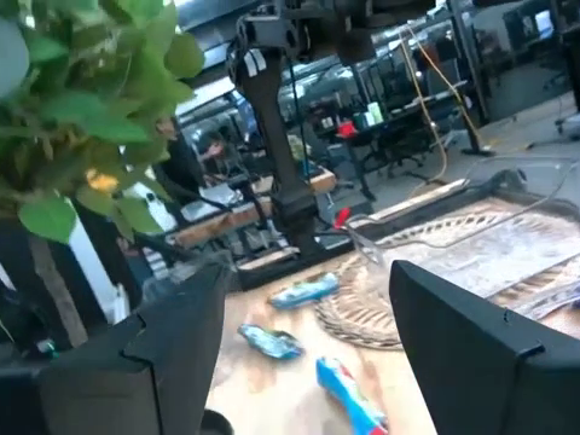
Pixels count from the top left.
Operator: Can you see if the plant stem located at (46,270) is left of the fingertips? Return a boolean.
Robot: true
Operator: What advance is still needed to bring the fingertips level with the plant stem located at (46,270)?
Robot: 0.086 m
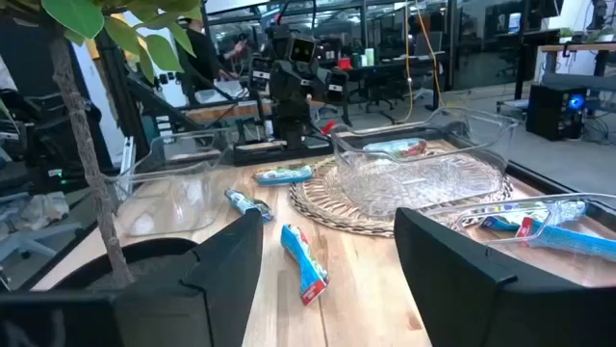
Operator: Can you see if the plant stem located at (61,57) is left of the fingertips? Return a boolean.
Robot: true
Operator: What advance is still needed to bring the fingertips level with the plant stem located at (61,57)?
Robot: 0.081 m
